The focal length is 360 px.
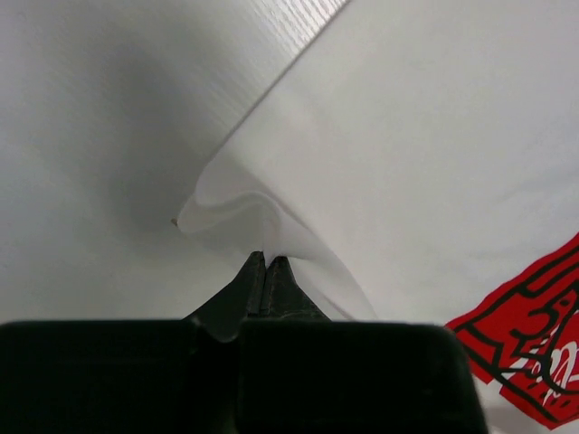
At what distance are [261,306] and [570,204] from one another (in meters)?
0.241

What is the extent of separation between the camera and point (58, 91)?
0.157 m

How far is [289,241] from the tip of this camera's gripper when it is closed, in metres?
0.065

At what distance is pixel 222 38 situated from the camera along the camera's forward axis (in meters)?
0.155

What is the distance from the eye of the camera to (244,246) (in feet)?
0.700

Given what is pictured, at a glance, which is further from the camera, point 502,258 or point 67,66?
point 502,258

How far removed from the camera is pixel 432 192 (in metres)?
0.210

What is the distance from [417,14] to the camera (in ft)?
0.524

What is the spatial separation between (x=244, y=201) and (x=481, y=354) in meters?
0.253

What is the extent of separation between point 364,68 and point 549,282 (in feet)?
0.742

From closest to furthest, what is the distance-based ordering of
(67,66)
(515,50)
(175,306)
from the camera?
(67,66) < (515,50) < (175,306)

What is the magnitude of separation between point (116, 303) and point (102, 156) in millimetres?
98

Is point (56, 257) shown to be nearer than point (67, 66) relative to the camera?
No

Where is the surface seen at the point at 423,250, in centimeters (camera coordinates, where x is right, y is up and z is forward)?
(9.3, -1.9, 23.3)

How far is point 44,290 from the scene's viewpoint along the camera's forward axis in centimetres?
21.1

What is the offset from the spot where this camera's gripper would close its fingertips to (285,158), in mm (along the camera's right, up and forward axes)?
(7, 49, 38)

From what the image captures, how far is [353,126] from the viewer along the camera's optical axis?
18.3cm

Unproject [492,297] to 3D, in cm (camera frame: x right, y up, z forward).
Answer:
(16.0, -5.9, 26.8)

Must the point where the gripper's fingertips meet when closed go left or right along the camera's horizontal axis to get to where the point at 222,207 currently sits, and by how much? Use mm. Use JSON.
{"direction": "left", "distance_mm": 28}

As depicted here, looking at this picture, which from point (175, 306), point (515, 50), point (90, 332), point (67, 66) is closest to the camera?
point (90, 332)

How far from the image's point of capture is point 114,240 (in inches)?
7.87

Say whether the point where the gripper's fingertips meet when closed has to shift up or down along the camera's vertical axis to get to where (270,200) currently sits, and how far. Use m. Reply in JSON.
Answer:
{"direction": "up", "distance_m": 0.028}

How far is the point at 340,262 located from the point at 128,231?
0.129 metres

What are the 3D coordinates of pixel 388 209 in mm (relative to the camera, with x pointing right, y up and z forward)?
(63, 7, 213)

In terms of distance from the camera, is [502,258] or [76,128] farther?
[502,258]

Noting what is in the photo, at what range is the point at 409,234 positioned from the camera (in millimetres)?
225

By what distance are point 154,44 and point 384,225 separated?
0.515ft
